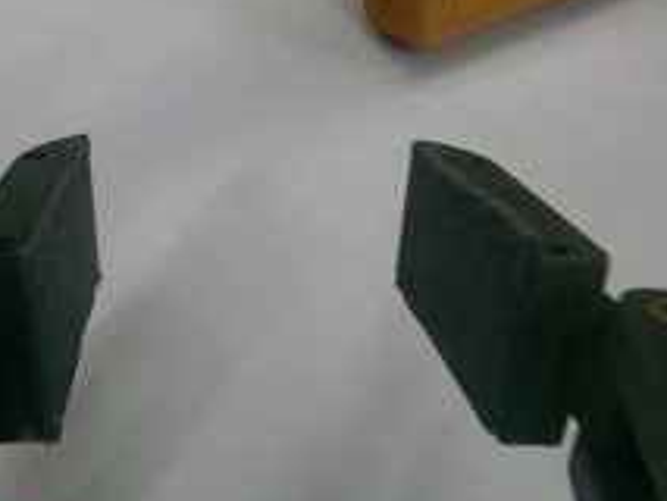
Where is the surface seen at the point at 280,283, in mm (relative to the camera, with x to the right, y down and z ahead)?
(-11, 7, 142)

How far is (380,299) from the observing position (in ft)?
0.486

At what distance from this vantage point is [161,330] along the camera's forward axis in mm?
129

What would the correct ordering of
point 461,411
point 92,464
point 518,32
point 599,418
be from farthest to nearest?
point 518,32 → point 461,411 → point 92,464 → point 599,418

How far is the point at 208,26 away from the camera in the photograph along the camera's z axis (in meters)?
0.172

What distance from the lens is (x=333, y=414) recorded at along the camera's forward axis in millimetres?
132

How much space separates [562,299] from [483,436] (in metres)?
0.069

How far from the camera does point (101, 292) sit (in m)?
0.129

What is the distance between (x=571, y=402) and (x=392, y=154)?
0.319 ft

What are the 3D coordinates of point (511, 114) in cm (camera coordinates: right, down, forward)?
(4.5, -3.6, 18.7)

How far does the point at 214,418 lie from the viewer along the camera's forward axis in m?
0.125

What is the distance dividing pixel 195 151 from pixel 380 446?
0.073m

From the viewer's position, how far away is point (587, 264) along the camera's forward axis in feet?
0.254

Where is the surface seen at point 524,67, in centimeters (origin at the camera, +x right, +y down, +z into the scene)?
(5.2, -5.1, 19.8)

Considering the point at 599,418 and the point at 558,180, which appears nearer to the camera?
the point at 599,418

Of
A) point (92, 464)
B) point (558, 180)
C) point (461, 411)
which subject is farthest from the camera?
point (558, 180)

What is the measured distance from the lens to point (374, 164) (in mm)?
165

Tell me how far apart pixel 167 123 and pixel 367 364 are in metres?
0.070

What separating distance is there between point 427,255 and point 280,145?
0.070 metres

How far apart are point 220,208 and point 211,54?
46 millimetres

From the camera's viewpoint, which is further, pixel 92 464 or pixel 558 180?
pixel 558 180

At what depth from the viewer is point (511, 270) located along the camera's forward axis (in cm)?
8.1
